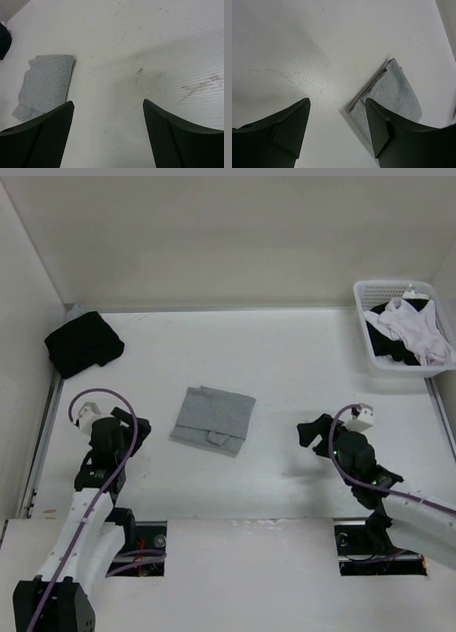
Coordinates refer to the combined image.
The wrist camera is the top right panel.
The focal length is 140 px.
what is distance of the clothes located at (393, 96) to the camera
Roughly 30.6 cm from the viewpoint.

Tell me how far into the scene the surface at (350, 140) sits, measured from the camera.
Approximately 26.2 cm.

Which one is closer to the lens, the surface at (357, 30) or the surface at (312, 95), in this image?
It's the surface at (312, 95).

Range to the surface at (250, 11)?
15.8 cm, roughly.

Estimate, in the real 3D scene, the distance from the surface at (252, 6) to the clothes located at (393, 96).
About 29.0 cm.

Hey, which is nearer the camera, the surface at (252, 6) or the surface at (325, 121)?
That's the surface at (252, 6).

